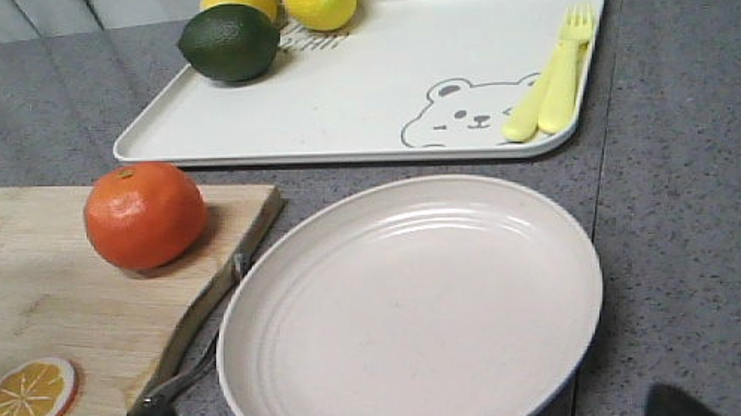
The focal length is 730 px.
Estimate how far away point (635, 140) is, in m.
0.454
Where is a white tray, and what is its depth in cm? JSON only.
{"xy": [431, 57], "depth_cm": 60.7}
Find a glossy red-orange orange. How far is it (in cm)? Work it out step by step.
Location: (146, 212)
Opposite edges: (90, 241), (198, 187)
Span in pixels = sqrt((198 - 90)**2 + (241 - 187)**2) = 121 px
Physical span ~ 7.2 cm
Distance = focal length * physical span / span in pixels = 730 * 7.2 / 121 = 43.4 cm
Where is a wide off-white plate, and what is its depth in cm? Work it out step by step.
Location: (418, 318)
Opposite edges: (228, 403), (592, 247)
Span in pixels = sqrt((592 - 228)**2 + (403 - 247)**2) = 396 px
Physical span ~ 19.0 cm
Distance = focal length * physical span / span in pixels = 730 * 19.0 / 396 = 35.0 cm
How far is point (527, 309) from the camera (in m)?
0.371
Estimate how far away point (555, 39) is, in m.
0.569
